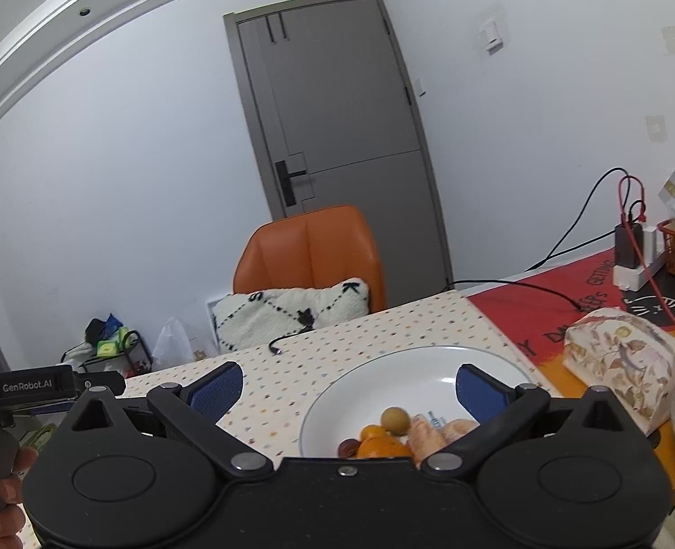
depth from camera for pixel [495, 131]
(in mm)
About 1032 millimeters.
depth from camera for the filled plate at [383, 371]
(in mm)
About 352 millimeters.
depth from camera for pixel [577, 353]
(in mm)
About 270 millimeters.
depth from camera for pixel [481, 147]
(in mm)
About 1167 millimeters.
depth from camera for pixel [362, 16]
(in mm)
About 1478 millimeters.
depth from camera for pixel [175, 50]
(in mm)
About 1420 millimeters.
